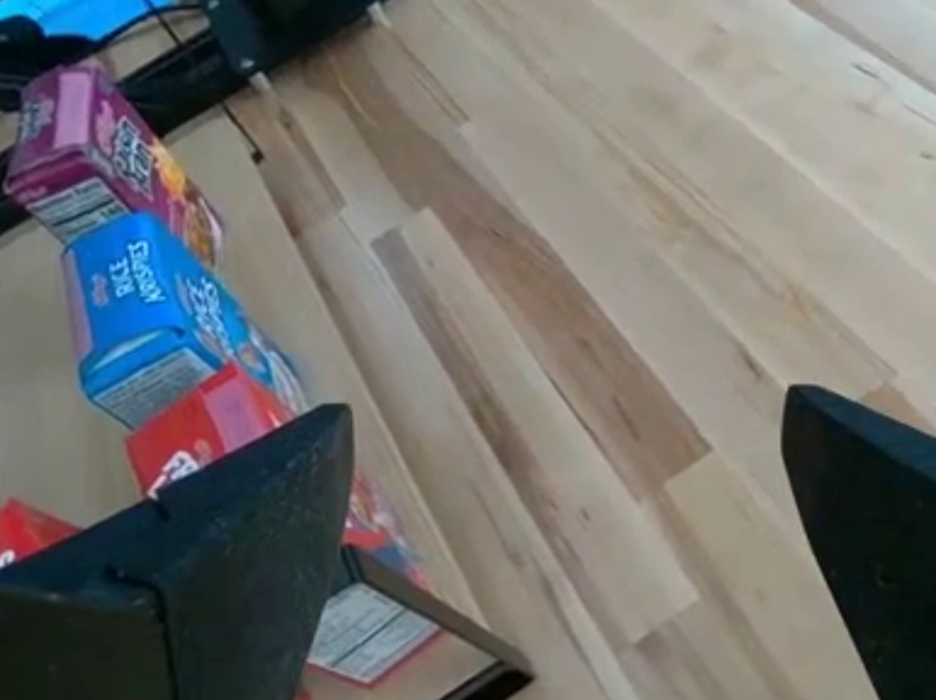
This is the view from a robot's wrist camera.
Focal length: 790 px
If the pink Raisin Bran box at 96,171 were dragged vertically to the bottom of the photo, would the bottom-left quarter contain it?
yes

Suppose a robot drags the pink Raisin Bran box at 96,171 a little to the left. Relative to the image, is that toward the centre or away from the centre?
away from the centre

